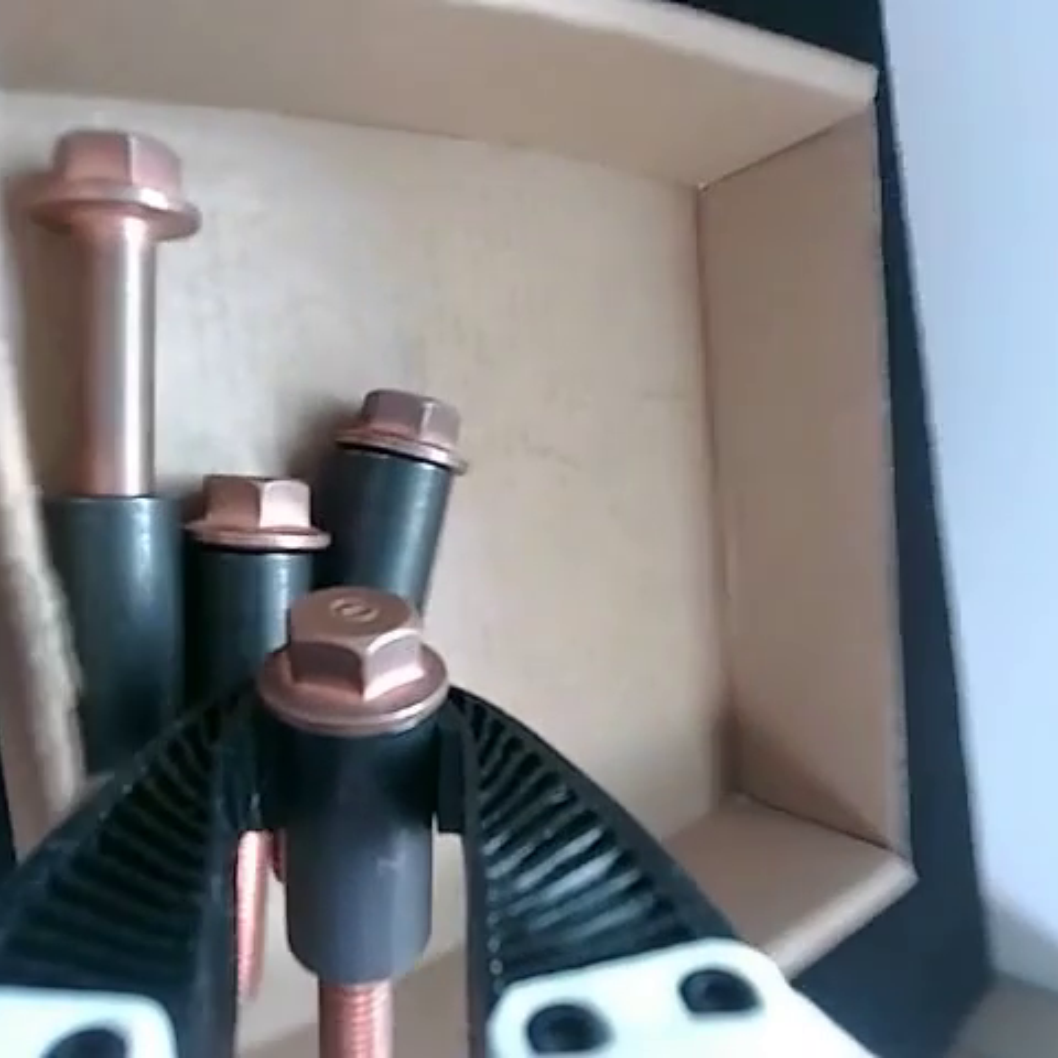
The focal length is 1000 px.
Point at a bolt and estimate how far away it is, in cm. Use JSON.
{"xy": [113, 188], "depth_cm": 13.4}
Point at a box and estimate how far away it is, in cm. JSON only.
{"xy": [583, 221], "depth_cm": 21.0}
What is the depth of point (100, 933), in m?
0.08
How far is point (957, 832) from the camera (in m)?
0.34
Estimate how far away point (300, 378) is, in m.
0.17
